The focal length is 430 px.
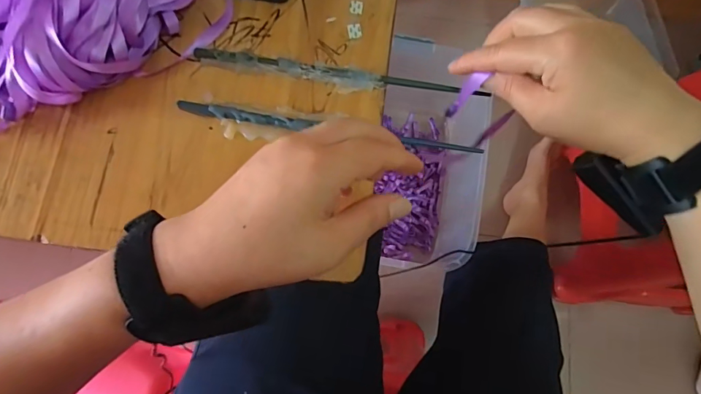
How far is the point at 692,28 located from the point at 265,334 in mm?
1317

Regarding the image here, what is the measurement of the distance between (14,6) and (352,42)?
0.800 feet

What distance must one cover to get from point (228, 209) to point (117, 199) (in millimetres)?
144

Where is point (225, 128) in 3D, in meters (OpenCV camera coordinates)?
(-0.097, -0.053, 0.334)

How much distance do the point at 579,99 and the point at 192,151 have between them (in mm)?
272

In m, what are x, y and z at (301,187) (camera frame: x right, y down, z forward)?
(-0.025, -0.005, 0.218)

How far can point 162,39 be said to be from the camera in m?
0.350

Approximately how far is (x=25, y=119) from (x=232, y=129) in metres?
0.159

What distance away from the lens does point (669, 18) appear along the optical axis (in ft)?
3.750

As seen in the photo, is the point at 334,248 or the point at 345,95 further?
the point at 345,95

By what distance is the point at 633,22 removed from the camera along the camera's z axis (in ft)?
3.591

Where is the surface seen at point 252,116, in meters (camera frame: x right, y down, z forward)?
(-0.076, -0.062, 0.329)

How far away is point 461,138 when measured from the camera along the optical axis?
1073 mm

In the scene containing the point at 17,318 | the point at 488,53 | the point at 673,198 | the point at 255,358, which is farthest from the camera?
the point at 255,358

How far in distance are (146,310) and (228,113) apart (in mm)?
166

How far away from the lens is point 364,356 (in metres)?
0.464

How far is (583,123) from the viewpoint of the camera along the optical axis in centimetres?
26.5

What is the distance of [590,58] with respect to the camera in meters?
0.252

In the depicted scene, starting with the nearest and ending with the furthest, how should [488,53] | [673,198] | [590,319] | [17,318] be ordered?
1. [17,318]
2. [673,198]
3. [488,53]
4. [590,319]

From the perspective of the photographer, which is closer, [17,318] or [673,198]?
[17,318]

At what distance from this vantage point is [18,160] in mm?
324

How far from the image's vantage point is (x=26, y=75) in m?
0.300

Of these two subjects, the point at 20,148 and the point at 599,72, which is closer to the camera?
the point at 599,72
